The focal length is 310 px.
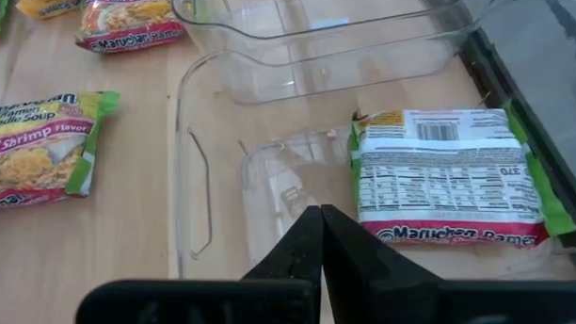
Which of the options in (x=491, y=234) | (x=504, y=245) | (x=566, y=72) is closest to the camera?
(x=491, y=234)

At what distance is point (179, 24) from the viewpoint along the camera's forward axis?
13.10 inches

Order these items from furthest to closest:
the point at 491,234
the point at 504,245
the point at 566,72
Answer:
the point at 566,72
the point at 504,245
the point at 491,234

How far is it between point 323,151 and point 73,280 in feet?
0.771

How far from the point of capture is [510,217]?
7.86 inches

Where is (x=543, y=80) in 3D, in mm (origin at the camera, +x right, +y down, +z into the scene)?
(219, -70, 258)

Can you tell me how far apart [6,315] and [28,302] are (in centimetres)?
1.7

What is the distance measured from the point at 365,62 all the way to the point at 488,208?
18.3 centimetres

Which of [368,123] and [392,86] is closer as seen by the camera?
[368,123]

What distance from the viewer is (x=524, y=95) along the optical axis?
0.829 feet

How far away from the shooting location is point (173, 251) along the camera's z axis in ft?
0.813

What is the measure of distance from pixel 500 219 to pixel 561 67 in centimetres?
17.0

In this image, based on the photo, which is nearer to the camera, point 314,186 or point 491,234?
point 491,234

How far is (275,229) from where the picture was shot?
248mm

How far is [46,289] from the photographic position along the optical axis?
24.3cm

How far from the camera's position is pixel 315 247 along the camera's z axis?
7.2 cm

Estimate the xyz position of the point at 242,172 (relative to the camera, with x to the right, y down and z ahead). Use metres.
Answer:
(-0.041, 0.010, 0.273)

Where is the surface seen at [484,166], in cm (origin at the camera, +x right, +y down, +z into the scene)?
(14.1, 0.3, 21.7)

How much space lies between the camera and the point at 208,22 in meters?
0.355

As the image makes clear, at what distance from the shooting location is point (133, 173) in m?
0.283

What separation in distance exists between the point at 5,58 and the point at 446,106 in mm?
506

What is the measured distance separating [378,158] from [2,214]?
0.338 metres

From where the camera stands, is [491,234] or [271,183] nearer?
[491,234]
